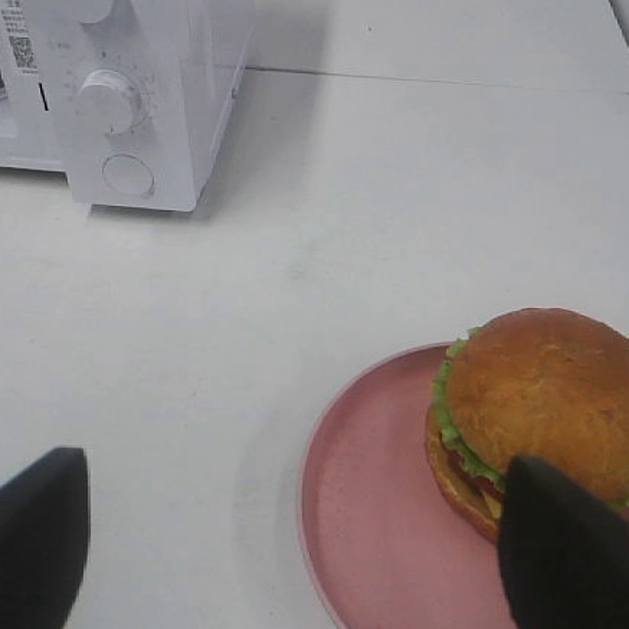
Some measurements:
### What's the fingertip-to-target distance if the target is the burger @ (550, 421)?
224 mm.

